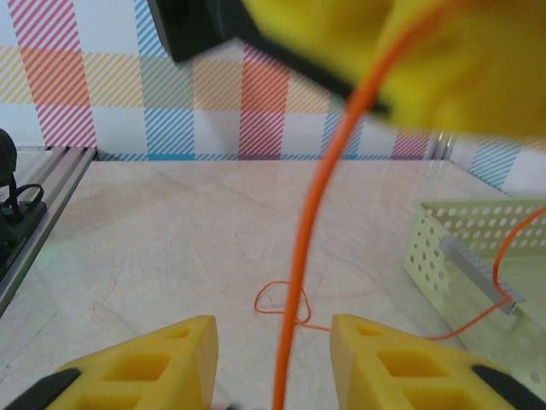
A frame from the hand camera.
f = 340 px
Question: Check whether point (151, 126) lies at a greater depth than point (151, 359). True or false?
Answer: true

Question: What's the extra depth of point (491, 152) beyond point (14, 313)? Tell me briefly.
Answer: Point (491, 152) is farther by 36.8 cm.

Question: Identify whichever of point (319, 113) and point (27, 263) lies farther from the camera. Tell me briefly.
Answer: Farther: point (319, 113)

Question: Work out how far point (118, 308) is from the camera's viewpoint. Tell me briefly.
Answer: 29.4 cm, roughly.

